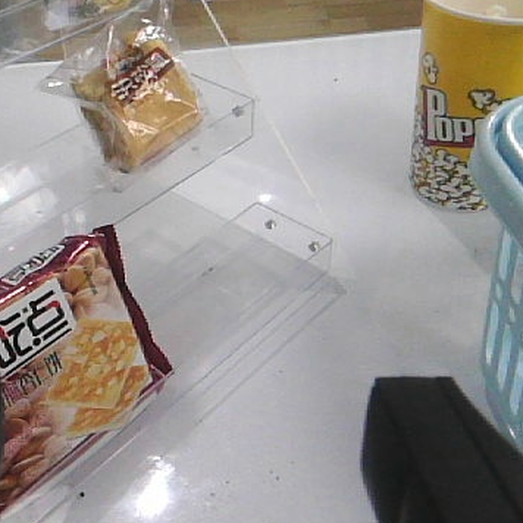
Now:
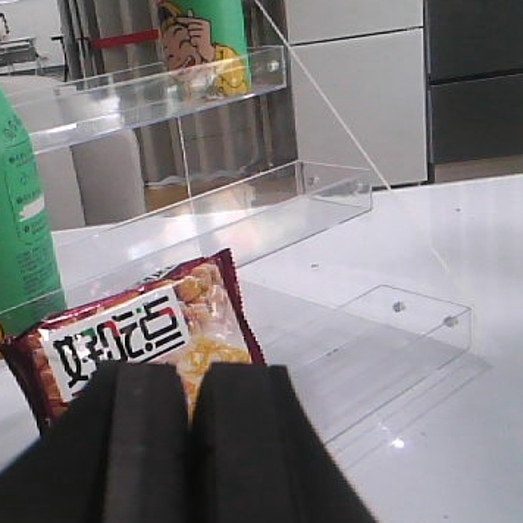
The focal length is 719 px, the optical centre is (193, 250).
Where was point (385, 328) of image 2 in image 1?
[258, 241]
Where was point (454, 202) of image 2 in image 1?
[333, 68]
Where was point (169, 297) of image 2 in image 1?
[55, 290]
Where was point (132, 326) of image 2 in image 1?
[20, 326]
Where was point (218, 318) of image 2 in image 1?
[102, 298]
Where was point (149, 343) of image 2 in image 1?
[36, 338]
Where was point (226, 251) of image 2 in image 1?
[110, 227]
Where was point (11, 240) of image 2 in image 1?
out of view
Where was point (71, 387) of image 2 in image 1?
out of view
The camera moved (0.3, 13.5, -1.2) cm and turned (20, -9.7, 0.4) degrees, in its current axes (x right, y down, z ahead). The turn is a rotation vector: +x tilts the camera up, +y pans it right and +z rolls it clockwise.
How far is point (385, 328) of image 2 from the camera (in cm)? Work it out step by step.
In image 1: (258, 241)
Lens distortion: small
With the camera's turn undone = (258, 241) rotated by (-20, 9.7, -0.4) degrees = (394, 505)
Parallax in y = 505 - 328 = 177 px
Pixels from centre = 505 - 250 = 255 px
Depth = (focal length * move down - pixels from centre * move ahead) / parallax = (719 * 13.5 - 255 * (-1.2)) / 177 = (9706.5 - (-306)) / 177 = 10012.5 / 177 = 56.6 cm
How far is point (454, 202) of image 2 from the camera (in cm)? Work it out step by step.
In image 1: (333, 68)
Lens distortion: small
With the camera's turn undone = (333, 68) rotated by (-20, 9.7, -0.4) degrees = (460, 320)
Parallax in y = 320 - 202 = 118 px
Pixels from centre = 320 - 250 = 70 px
Depth = (focal length * move down - pixels from centre * move ahead) / parallax = (719 * 13.5 - 70 * (-1.2)) / 118 = (9706.5 - (-84)) / 118 = 9790.5 / 118 = 83.0 cm
